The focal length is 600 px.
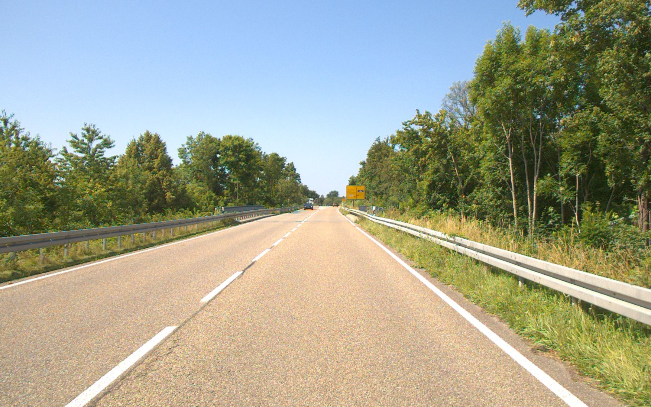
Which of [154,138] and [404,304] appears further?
[154,138]

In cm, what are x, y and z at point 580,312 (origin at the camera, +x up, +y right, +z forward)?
(-114, 280, 652)

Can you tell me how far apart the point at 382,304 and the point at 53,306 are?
4.84 metres

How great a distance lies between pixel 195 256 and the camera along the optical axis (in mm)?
16728

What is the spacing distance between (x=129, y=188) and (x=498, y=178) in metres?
19.6

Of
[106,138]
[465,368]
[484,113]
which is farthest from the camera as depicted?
[106,138]

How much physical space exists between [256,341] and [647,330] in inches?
154

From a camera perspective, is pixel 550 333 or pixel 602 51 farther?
pixel 602 51

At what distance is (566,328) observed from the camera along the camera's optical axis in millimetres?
6093

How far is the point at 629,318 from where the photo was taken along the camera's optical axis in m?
5.57

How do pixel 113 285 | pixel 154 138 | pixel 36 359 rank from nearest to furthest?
pixel 36 359 < pixel 113 285 < pixel 154 138

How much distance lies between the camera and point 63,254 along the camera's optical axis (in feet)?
50.1

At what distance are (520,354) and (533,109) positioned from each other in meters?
22.6

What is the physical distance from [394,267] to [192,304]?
5998 mm

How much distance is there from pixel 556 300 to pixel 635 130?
794 centimetres

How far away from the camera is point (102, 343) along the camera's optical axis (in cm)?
637

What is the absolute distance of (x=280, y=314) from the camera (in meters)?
8.10

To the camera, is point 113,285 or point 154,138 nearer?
point 113,285

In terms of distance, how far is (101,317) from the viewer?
26.1 feet

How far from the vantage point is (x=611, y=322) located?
6158mm

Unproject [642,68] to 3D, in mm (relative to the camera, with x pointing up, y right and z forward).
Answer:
(2903, 7148, 13338)

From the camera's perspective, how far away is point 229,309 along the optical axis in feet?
28.1

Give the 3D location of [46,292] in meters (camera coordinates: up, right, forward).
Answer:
(-1.42, -4.67, 10.16)
